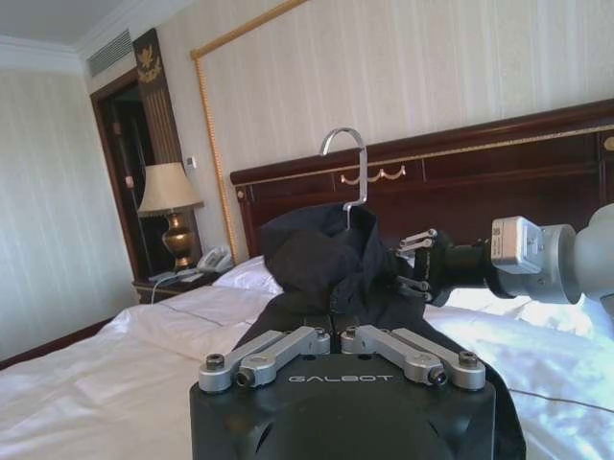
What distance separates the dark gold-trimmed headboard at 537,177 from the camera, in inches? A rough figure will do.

56 in

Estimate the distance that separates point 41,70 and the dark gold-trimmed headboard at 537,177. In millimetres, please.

3742 mm

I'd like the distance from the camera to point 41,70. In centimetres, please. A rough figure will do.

314 cm

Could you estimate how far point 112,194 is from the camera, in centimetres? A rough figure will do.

357 cm

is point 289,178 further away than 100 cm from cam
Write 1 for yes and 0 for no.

1

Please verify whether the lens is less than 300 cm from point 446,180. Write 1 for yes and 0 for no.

1

